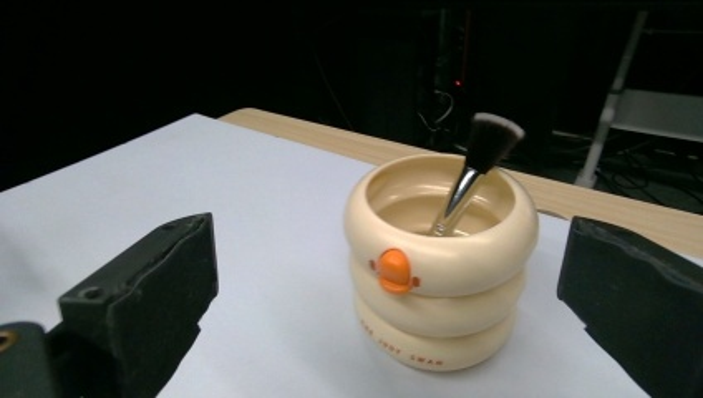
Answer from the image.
Width across the cream ringed holder, please.
A) 10cm
B) 5cm
Answer:
A
Hey, which is nearer the camera, the cream ringed holder or the makeup brush?
A) the makeup brush
B) the cream ringed holder
Answer:
B
How far would I have to move to get from the makeup brush at [479, 169] to the cream ringed holder at [440, 256] in a straight line?
A) 7cm
B) 4cm
Answer:
A
